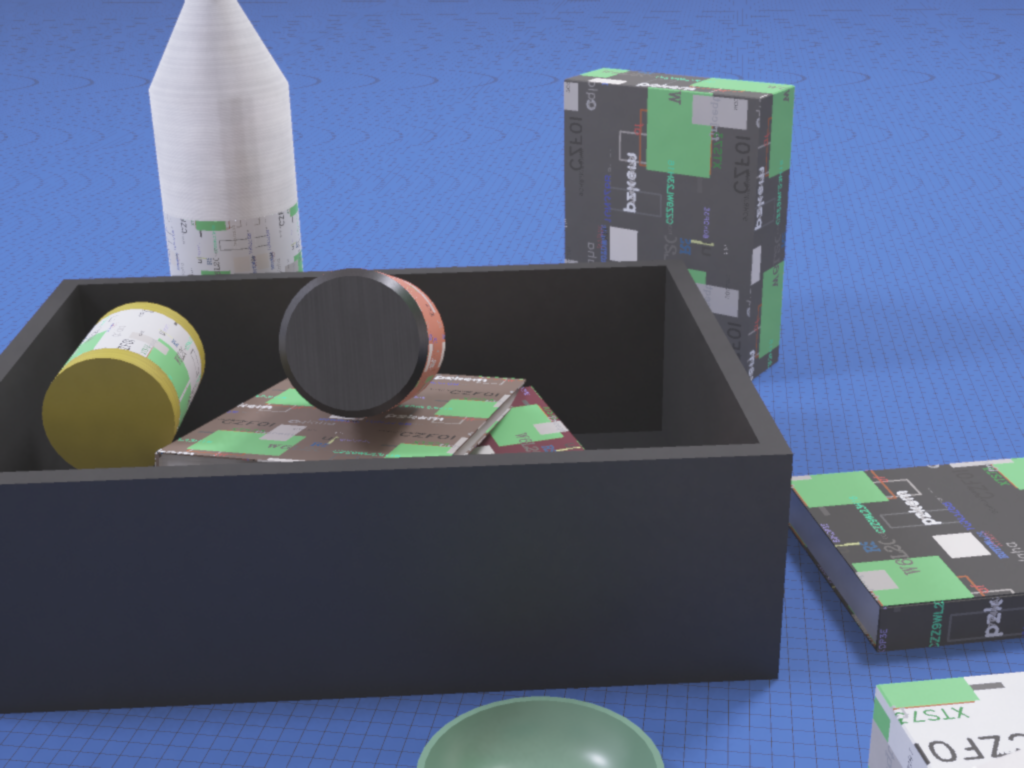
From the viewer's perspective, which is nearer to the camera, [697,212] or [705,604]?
[705,604]

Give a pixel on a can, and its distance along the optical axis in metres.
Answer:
(360,342), 0.661 metres

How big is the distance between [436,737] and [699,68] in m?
1.903

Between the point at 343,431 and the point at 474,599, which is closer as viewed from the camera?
the point at 474,599

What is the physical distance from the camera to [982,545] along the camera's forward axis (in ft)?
2.354

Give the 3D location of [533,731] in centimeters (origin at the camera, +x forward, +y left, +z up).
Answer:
(59.7, -0.9, -15.3)

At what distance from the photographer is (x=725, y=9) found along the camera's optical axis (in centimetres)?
305.6

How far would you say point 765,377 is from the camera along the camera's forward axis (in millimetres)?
1011

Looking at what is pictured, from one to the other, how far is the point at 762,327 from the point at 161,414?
1.597 ft

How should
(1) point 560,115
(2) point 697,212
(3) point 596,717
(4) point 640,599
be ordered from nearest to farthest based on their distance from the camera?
1. (3) point 596,717
2. (4) point 640,599
3. (2) point 697,212
4. (1) point 560,115

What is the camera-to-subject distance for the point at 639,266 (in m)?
0.873

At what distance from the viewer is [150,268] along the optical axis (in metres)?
1.296

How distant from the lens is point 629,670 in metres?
0.647

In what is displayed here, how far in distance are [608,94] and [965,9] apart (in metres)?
2.284

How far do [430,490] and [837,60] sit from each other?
1960 mm

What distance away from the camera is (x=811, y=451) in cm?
89.0

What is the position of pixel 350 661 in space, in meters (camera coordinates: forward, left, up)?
(0.637, 0.076, -0.131)

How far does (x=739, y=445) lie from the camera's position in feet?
2.025
